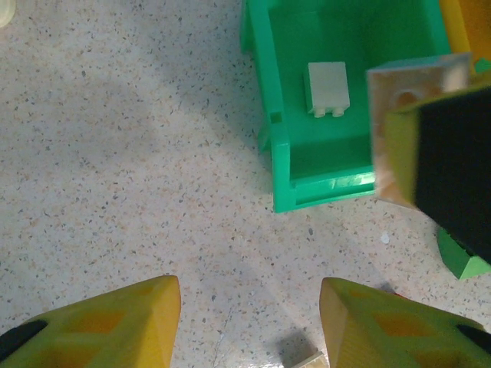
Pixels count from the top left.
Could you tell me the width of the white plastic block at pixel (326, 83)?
0.033 m

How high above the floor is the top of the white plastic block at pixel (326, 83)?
0.020 m

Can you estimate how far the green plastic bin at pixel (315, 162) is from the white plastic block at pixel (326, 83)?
0.063 m

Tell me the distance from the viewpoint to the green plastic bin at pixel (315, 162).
0.249 m

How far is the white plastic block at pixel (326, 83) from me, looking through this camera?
0.240 m

